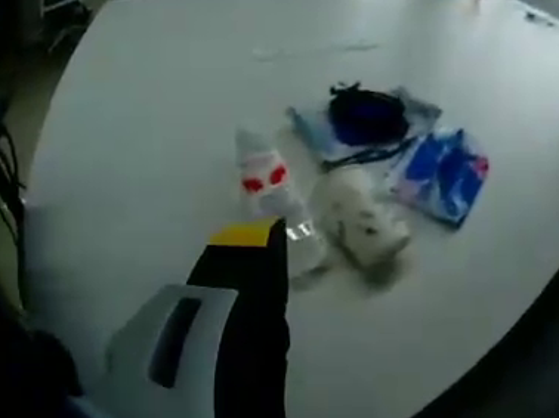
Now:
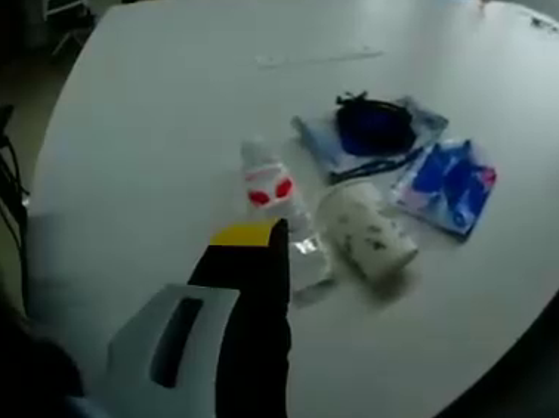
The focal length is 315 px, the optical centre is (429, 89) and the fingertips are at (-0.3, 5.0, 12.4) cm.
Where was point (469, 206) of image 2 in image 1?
[462, 194]
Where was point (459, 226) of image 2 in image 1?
[451, 214]
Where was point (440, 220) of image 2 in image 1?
[433, 208]
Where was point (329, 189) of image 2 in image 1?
[322, 177]
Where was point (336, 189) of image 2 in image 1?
[329, 177]
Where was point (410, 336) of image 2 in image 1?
[403, 322]
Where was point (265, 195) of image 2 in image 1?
[259, 182]
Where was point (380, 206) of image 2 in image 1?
[373, 193]
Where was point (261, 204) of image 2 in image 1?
[254, 191]
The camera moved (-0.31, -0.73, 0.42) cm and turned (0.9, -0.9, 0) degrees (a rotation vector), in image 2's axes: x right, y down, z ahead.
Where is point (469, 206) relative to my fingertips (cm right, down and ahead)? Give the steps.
Same point in image 1: (462, 194)
Lens distortion: small
Without the rotation = (462, 194) rotated by (-0.9, 0.9, 0) degrees = (467, 200)
Parallax in y = 200 - 206 = -6 px, too small to triangulate
Depth by eye ≈ 36.3 cm
Right of the camera ≈ 4.8 cm
Down from the camera ≈ 14.2 cm
From the fingertips = (right, down, depth) - fingertips = (4.8, 14.2, 36.3) - (-0.3, 5.0, 12.4) = (5.1, 9.2, 23.9) cm
Would the fingertips close on that exact spot? no
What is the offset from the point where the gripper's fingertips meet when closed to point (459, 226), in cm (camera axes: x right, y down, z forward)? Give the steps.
Same point in image 1: (451, 214)
Lens distortion: small
Without the rotation = (451, 214) rotated by (-0.9, 0.9, 0) degrees = (456, 220)
Parallax in y = 220 - 226 = -6 px, too small to triangulate
Depth by eye ≈ 32.3 cm
Right of the camera ≈ 3.2 cm
Down from the camera ≈ 15.1 cm
From the fingertips = (right, down, depth) - fingertips = (3.2, 15.1, 32.3) - (-0.3, 5.0, 12.4) = (3.5, 10.1, 19.9) cm
Would the fingertips close on that exact spot? no
